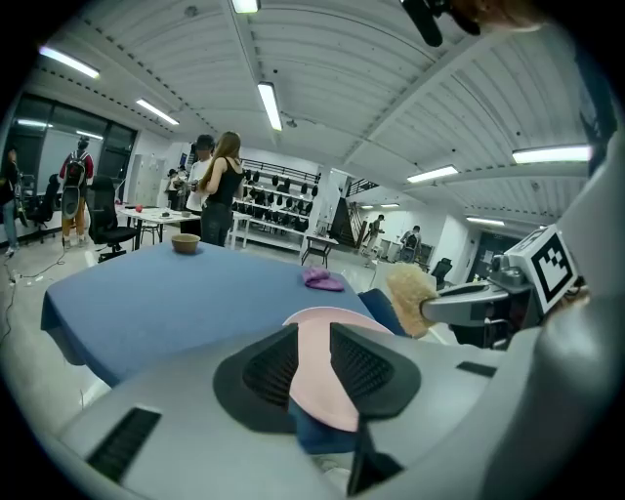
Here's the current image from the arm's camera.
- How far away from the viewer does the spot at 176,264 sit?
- ~0.35 meters.
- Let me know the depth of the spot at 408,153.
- ~2.27 meters.
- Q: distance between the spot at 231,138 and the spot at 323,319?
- ~1.41 meters.
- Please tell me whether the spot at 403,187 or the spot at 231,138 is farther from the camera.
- The spot at 403,187.
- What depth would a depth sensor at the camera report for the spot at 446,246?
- ~3.45 meters.
